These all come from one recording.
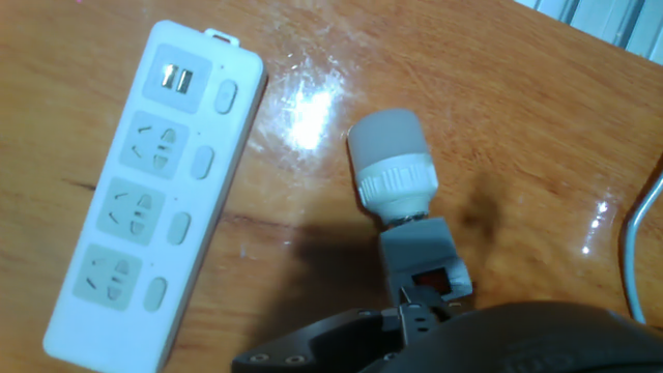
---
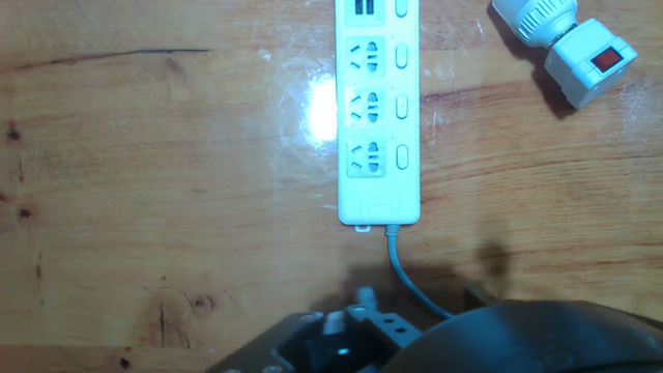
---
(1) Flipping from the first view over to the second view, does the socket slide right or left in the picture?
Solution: right
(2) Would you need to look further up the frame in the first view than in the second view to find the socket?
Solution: no
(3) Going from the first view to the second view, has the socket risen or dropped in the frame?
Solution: risen
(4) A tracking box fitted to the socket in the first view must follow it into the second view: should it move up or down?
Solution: up
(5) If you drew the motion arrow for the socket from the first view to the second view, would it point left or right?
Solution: right
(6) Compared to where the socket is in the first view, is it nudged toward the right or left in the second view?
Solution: right
